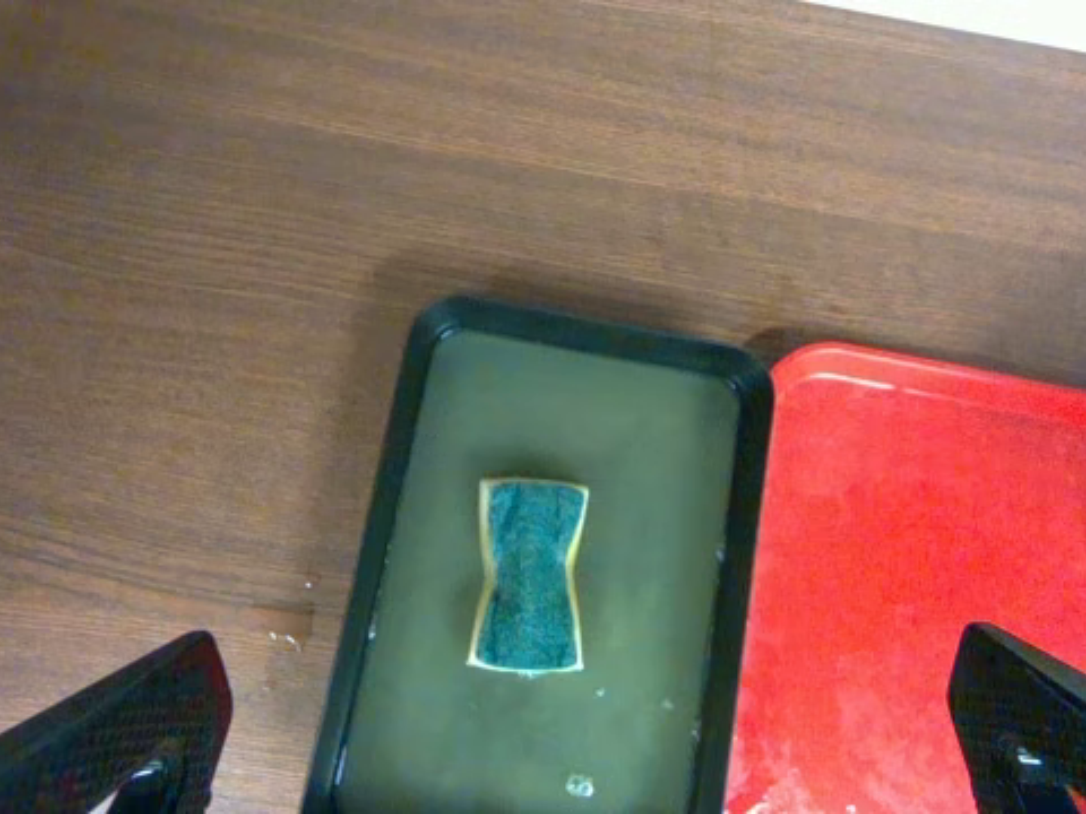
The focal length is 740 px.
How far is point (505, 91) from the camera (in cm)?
44.5
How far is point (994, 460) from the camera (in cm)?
41.9
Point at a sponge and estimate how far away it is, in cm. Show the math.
Location: (535, 509)
Endpoints: (525, 672), (530, 480)
Size in pixels = sqrt((530 - 525)^2 + (672 - 480)^2) = 192 px
Physical size ≈ 9.1 cm
Distance from the camera = focal length * physical size / size in pixels = 740 * 9.1 / 192 = 35.1 cm
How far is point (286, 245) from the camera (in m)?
0.412
